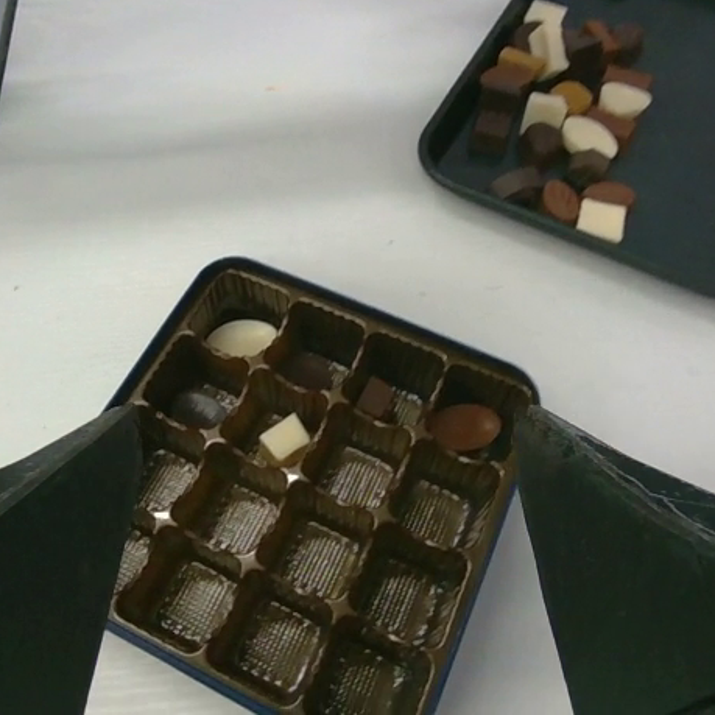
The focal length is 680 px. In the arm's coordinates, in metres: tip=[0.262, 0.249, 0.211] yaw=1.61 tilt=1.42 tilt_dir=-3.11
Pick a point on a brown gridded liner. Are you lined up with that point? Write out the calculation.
Brown gridded liner: at (337, 552)
Spot straight below the gripper: (320, 588)
Offset right in the image: about 0.008 m
Offset up in the image: about 0.017 m
Image right, in the arm's axes = (cos(yaw), sin(yaw)) = (cos(1.61), sin(1.61)) = (-0.039, 0.999)
Image up, in the arm's axes = (-sin(yaw), cos(yaw)) = (-0.999, -0.039)
Move = offset right * image right + offset up * image up = 0.008 * (-0.039, 0.999) + 0.017 * (-0.999, -0.039) = (-0.017, 0.007) m
Goal = tip + move = (0.262, 0.249) + (-0.017, 0.007) = (0.245, 0.256) m
Length of the move = sqrt((-0.017)^2 + 0.007^2) = 0.018 m
Lined up (within 0.02 m)? 0.018 < 0.02, so yes
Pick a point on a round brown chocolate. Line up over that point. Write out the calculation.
Round brown chocolate: at (556, 193)
Spot straight below the gripper: (320, 588)
Offset right in the image: about 0.148 m
Offset up in the image: about 0.236 m
Image right, in the arm's axes = (cos(yaw), sin(yaw)) = (cos(1.61), sin(1.61)) = (-0.039, 0.999)
Image up, in the arm's axes = (-sin(yaw), cos(yaw)) = (-0.999, -0.039)
Move = offset right * image right + offset up * image up = 0.148 * (-0.039, 0.999) + 0.236 * (-0.999, -0.039) = (-0.242, 0.139) m
Goal = tip + move = (0.262, 0.249) + (-0.242, 0.139) = (0.020, 0.388) m
Length of the move = sqrt((-0.242)^2 + 0.139^2) = 0.279 m
Lined up before the move (within 0.02 m)? 0.279 >= 0.02, so no
